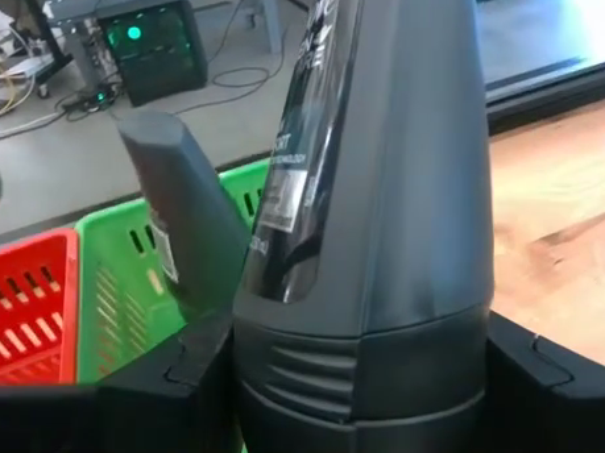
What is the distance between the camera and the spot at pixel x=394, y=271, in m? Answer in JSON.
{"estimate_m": 0.06}
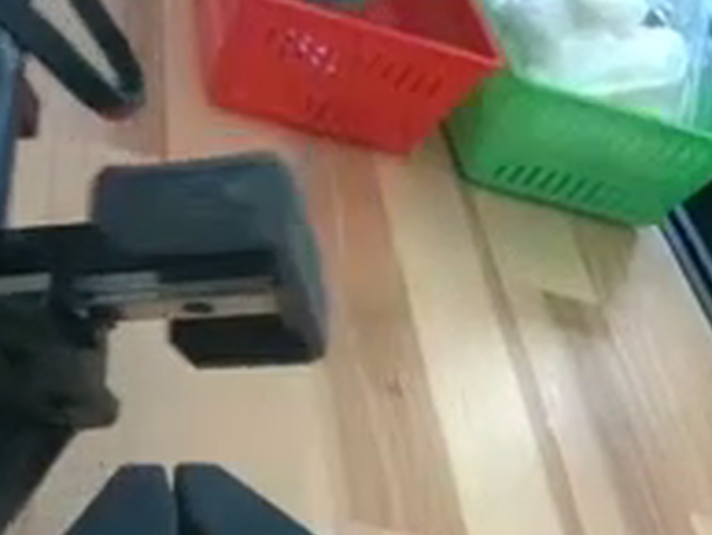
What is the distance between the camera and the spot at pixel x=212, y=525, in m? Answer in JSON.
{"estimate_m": 0.09}
